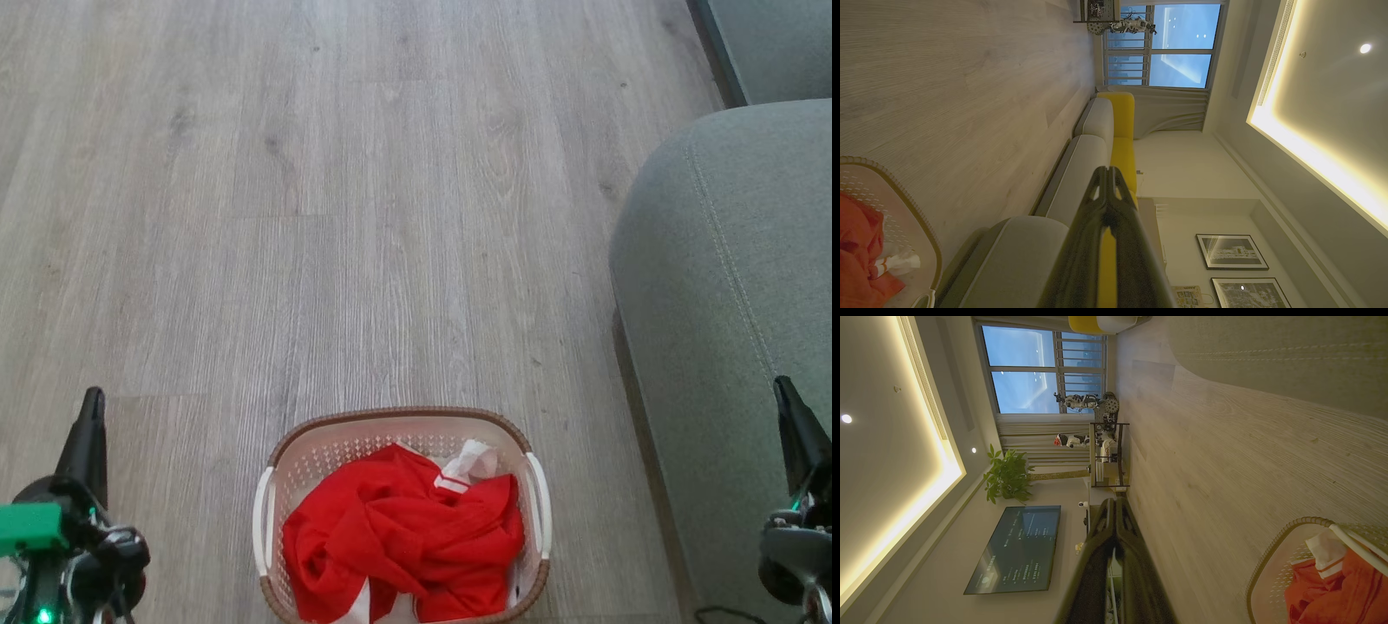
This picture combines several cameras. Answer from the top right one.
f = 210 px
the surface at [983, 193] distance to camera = 76.0 centimetres
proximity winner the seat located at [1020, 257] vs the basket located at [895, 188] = The basket
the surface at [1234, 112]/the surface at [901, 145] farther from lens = The surface at [1234, 112]
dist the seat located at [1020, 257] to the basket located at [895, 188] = 38.1 centimetres
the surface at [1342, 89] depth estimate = 199.1 centimetres
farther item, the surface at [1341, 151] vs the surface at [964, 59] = The surface at [1341, 151]
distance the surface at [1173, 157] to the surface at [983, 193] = 291.5 centimetres
